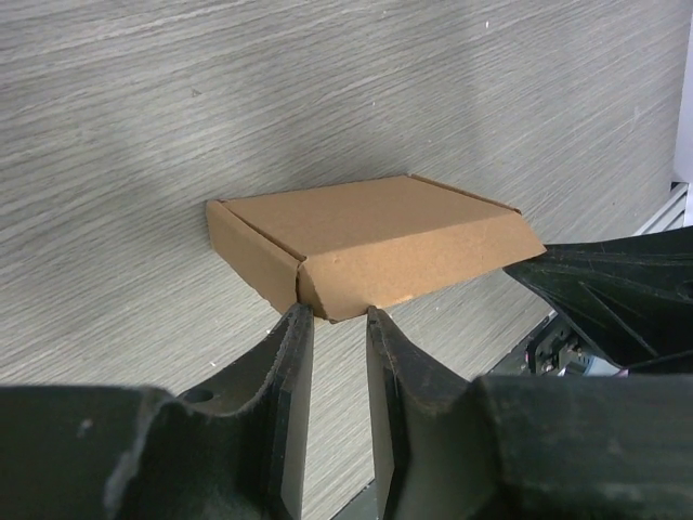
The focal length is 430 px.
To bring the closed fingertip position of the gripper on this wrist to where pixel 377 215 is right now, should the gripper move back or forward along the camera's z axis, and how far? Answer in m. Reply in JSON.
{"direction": "forward", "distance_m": 0.045}

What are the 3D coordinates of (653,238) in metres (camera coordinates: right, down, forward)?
(0.138, -0.011, 0.190)

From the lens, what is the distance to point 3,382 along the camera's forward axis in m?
0.17

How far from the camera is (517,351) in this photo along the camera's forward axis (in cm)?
42.7

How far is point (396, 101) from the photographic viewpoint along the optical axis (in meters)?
0.26

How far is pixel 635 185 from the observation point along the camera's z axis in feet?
1.66

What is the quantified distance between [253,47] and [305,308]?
0.442 feet

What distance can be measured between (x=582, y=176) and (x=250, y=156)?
0.35m

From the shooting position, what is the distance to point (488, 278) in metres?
0.36

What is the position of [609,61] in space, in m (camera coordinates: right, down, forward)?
(0.246, -0.189, 0.395)

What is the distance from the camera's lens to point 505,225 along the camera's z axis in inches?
8.00

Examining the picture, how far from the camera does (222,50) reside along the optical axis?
0.19m

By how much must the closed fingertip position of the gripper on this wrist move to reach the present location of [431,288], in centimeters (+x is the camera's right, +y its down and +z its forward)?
(3.6, -0.8, 1.6)

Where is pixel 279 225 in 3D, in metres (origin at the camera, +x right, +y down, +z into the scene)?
(-0.028, -0.015, 0.176)

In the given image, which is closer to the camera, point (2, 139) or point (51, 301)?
point (2, 139)

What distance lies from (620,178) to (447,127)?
0.31 metres

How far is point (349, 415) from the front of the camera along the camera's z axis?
0.30 m

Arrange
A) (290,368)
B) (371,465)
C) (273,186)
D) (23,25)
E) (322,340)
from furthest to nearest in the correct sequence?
(371,465) > (322,340) > (273,186) > (23,25) > (290,368)

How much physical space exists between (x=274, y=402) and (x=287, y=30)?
194mm

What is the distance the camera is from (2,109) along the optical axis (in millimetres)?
151

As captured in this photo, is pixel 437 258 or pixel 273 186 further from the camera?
pixel 273 186

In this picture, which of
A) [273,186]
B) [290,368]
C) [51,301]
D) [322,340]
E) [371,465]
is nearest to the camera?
[290,368]

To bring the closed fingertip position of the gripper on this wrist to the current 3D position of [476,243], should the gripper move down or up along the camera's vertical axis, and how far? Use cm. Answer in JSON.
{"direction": "up", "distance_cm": 2.7}

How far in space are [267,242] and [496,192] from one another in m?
0.24

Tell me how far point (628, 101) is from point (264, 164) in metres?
0.42

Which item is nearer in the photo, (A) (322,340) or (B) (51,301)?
(B) (51,301)

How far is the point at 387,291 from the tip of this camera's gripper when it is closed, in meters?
0.02
